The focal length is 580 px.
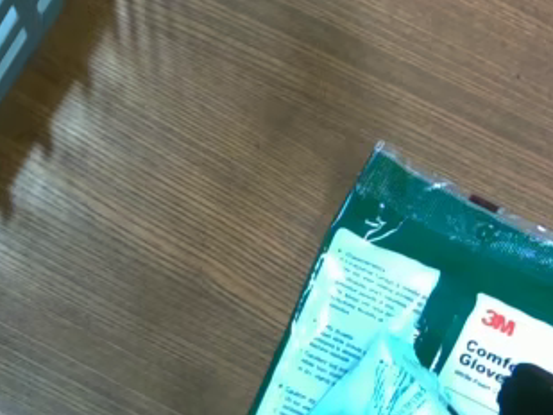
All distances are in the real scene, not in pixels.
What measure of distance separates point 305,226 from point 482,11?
14.7 centimetres

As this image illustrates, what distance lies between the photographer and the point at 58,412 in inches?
10.31

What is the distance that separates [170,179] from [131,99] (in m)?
0.045

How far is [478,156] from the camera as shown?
0.306m

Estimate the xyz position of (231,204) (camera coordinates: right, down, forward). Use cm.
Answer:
(-2.3, -0.1, 28.4)

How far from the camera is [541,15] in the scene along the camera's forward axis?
31.9cm

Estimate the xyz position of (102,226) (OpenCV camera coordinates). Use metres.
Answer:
(-0.084, 0.009, 0.273)

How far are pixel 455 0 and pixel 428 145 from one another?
7.9cm

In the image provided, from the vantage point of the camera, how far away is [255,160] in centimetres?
28.8

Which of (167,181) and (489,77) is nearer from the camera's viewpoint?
(167,181)

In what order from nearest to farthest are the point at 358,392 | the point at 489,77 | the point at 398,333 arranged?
1. the point at 358,392
2. the point at 398,333
3. the point at 489,77

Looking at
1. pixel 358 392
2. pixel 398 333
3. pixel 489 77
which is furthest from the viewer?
pixel 489 77

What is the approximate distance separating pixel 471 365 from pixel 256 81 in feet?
0.553

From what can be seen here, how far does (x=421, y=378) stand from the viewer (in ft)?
0.807

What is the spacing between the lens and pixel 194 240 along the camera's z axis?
279 mm

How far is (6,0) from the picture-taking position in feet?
0.623

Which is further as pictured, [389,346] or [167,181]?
[167,181]

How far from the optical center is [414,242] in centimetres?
28.6

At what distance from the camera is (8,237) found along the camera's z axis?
265 millimetres

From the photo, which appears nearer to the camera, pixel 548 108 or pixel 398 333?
pixel 398 333

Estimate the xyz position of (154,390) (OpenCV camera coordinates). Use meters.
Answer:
(-0.058, 0.086, 0.270)

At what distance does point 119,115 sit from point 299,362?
14.6 cm

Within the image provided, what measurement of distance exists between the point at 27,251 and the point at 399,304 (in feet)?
0.581
